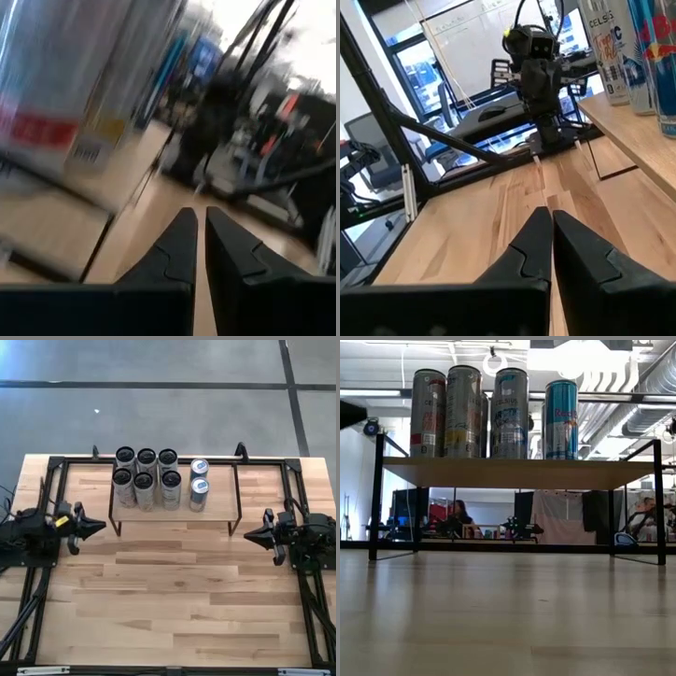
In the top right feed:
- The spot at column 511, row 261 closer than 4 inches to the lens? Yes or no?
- yes
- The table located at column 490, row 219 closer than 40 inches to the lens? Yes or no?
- yes
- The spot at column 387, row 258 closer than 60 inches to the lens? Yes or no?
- yes
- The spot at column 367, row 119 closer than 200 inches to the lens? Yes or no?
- yes
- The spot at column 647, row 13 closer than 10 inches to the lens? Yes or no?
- yes
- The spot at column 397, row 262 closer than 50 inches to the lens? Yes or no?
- yes
